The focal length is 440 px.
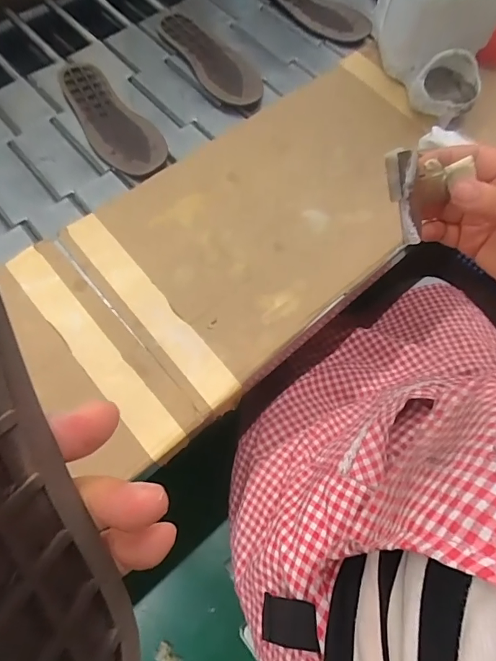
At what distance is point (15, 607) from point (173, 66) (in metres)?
0.664

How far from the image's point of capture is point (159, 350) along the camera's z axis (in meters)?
0.401

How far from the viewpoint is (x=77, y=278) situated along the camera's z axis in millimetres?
428

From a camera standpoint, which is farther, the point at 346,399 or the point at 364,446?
the point at 346,399

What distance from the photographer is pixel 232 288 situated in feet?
1.400

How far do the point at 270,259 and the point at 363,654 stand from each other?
32.5 centimetres

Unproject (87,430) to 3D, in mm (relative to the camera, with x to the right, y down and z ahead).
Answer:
(-50, 31, 135)

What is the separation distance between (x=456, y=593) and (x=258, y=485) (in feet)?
0.965

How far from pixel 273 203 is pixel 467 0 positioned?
291 mm

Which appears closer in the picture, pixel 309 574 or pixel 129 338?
pixel 309 574

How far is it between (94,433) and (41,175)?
50.4cm

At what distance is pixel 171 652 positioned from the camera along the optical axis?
896 mm

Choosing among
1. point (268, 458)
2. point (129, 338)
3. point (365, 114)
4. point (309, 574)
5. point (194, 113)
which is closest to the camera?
point (309, 574)

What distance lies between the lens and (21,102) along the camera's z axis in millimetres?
578

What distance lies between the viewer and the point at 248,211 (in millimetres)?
462

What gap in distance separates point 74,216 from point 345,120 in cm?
33.8

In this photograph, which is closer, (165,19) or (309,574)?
(309,574)

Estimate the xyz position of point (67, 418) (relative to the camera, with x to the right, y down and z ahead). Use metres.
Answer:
(-0.055, 0.027, 0.133)

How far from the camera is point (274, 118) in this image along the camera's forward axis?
1.678 feet

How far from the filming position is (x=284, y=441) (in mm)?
476

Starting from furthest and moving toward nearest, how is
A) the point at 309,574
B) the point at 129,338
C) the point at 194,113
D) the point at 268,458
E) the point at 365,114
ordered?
the point at 194,113 > the point at 365,114 > the point at 268,458 > the point at 129,338 > the point at 309,574

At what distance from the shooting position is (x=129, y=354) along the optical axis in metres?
0.400

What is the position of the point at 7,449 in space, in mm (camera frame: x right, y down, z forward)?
(-67, 33, 121)
